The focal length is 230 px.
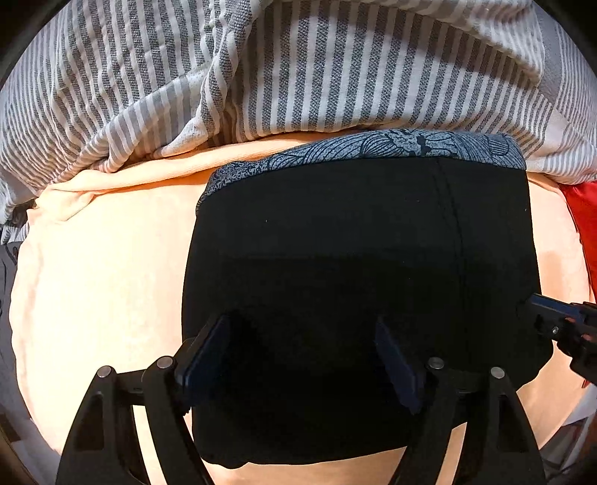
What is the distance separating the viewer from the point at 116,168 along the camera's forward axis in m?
0.23

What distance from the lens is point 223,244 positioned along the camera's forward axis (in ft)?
0.45

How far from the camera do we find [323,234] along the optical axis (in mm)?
126

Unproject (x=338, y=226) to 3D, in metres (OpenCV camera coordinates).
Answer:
(0.021, -0.015, 0.126)

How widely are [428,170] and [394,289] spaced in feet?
0.27

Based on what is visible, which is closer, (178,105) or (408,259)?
(408,259)

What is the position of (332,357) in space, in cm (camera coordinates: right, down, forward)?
(1.6, 5.3, 10.9)

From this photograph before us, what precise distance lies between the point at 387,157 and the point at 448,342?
0.12 metres

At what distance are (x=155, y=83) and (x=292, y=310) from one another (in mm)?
238

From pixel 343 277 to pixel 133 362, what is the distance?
22.2 cm

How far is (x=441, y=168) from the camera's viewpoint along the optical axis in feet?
0.41

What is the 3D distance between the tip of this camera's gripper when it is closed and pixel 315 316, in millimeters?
15

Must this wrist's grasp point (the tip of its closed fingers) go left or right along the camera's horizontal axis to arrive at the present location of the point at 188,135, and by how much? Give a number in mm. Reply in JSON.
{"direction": "left", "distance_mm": 122}

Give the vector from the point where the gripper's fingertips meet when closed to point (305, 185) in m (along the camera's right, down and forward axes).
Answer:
(0.003, -0.076, 0.007)

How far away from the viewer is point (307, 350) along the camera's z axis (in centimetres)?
11.2

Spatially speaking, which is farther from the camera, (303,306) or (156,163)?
(156,163)

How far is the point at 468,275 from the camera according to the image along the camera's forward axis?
0.10 metres

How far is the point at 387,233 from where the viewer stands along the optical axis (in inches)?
4.65

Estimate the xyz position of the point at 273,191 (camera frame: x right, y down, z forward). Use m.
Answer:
(-0.017, -0.039, 0.143)

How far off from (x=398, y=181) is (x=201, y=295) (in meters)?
0.14

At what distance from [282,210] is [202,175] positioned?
15.7 cm

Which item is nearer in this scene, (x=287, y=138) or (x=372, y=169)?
(x=372, y=169)

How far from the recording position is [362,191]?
0.13 metres

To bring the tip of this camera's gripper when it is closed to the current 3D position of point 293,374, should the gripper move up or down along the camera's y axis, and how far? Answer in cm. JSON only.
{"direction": "down", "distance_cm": 2.8}

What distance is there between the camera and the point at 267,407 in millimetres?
101
